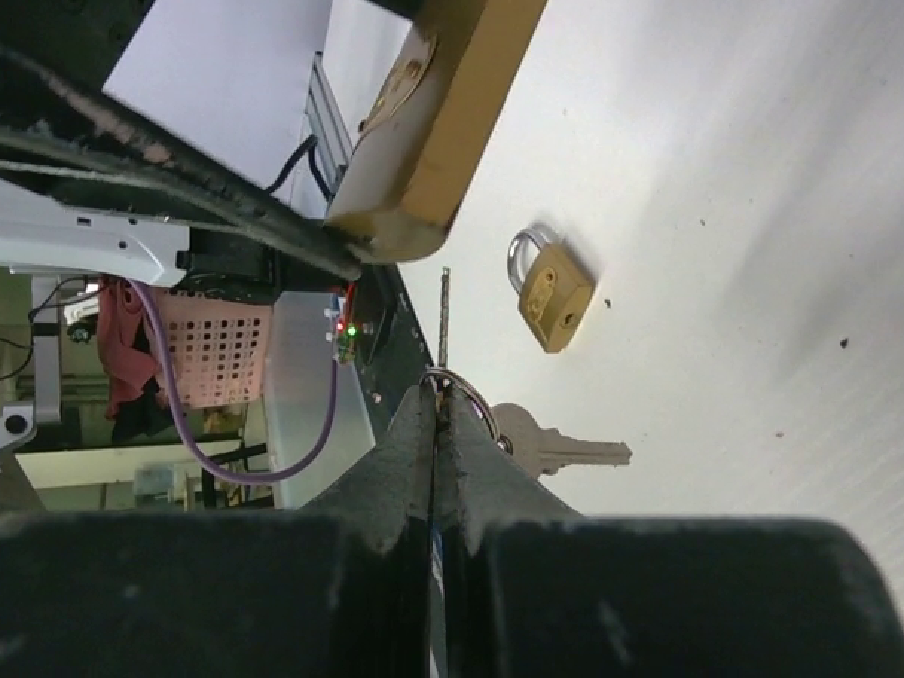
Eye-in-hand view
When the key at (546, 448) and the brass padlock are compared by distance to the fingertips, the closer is the key.
